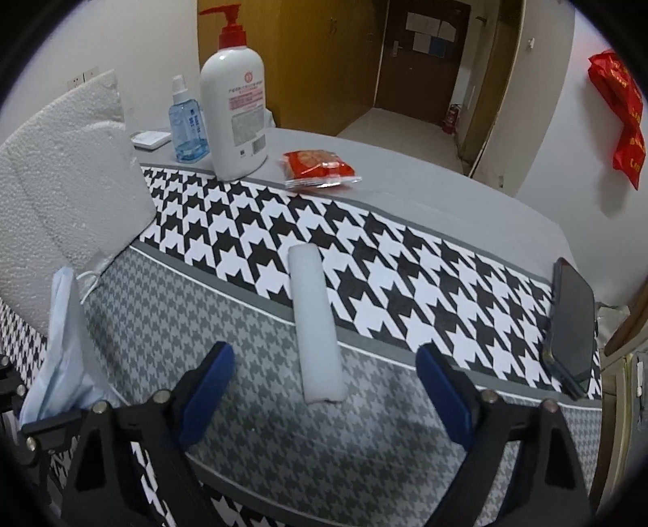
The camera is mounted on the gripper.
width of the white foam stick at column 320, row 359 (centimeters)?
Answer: Probably around 2 cm.
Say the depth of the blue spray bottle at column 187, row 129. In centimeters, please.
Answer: 25 cm.
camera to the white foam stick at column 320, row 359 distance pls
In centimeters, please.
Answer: Estimated at 13 cm.
